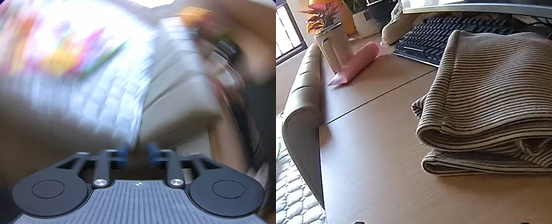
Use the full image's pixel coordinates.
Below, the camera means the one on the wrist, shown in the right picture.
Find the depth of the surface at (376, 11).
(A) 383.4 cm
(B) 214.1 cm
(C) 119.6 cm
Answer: C
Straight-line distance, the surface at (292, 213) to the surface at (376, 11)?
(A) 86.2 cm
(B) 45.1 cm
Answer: A
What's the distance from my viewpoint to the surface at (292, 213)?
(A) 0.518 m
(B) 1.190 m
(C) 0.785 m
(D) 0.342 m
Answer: C
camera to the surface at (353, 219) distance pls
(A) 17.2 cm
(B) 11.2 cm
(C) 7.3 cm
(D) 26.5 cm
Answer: D
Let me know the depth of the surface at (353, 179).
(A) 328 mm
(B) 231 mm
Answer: A
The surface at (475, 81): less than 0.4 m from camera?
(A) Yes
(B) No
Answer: A
